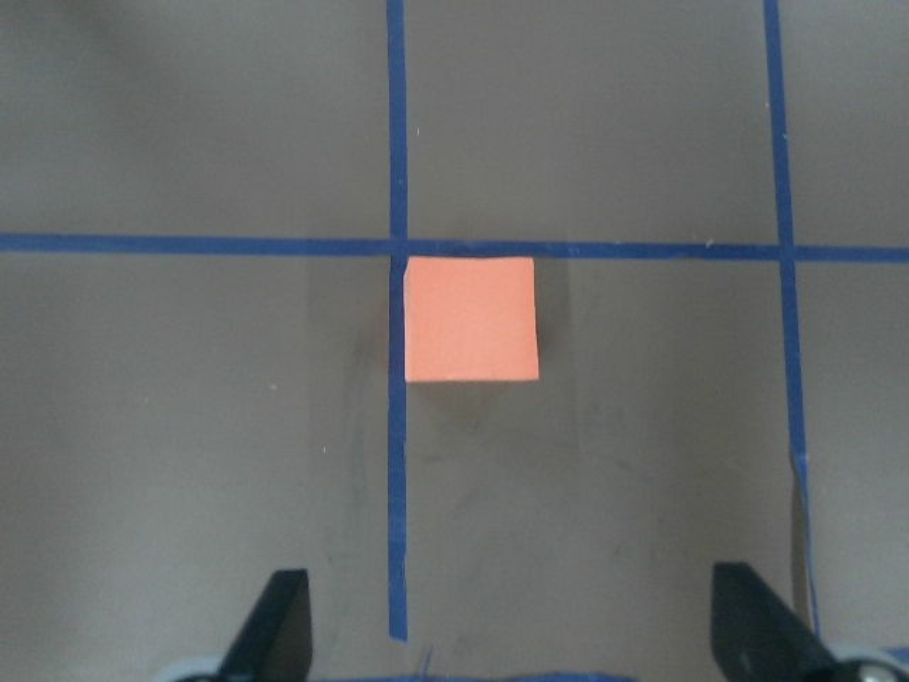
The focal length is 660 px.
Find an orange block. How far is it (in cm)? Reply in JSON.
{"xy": [469, 306], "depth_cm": 32.6}
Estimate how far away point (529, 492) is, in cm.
37.4
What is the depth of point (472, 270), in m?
0.327
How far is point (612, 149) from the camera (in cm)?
39.4
